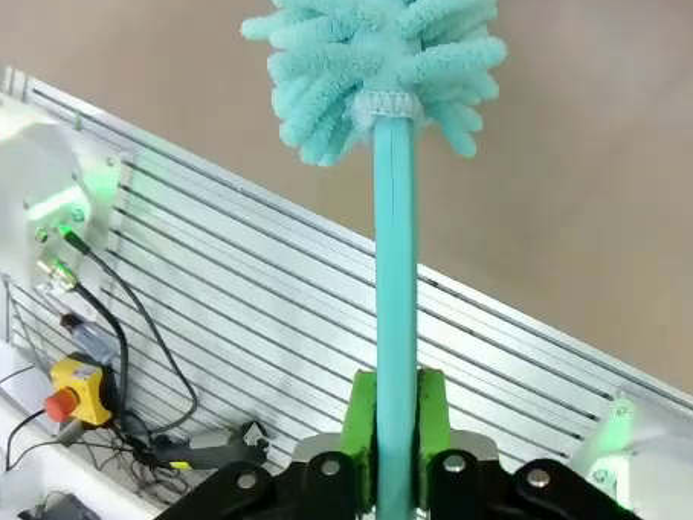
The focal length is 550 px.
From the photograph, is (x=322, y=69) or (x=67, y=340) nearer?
(x=322, y=69)

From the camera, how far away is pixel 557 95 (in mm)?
306

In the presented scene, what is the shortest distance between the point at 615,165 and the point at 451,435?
0.855 feet

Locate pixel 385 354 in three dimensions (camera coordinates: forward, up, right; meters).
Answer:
(0.120, -0.021, 0.008)

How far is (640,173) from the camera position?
0.306m

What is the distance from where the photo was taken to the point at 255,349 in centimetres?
61.9

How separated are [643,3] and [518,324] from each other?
32.7 cm

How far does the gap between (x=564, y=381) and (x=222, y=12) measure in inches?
18.18

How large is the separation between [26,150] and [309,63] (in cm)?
56.4

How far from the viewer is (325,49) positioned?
11.6 cm

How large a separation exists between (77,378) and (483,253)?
1.864ft

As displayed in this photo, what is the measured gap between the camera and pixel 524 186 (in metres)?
0.333

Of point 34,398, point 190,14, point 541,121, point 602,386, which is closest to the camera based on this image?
point 541,121

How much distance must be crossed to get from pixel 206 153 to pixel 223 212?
0.175m

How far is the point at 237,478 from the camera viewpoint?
0.103 metres

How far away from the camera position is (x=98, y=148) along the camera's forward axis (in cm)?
57.9

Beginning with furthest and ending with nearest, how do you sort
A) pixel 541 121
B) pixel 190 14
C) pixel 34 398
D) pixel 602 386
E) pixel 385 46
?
pixel 34 398 → pixel 602 386 → pixel 190 14 → pixel 541 121 → pixel 385 46

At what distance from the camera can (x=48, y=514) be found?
2.280 ft

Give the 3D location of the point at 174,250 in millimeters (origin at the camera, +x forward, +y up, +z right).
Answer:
(601, 9, -194)

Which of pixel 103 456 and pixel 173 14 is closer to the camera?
pixel 173 14

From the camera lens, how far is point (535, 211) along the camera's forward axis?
33.7 cm

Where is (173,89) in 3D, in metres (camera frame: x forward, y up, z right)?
(0.381, 0.126, -0.130)

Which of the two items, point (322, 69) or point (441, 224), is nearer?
point (322, 69)
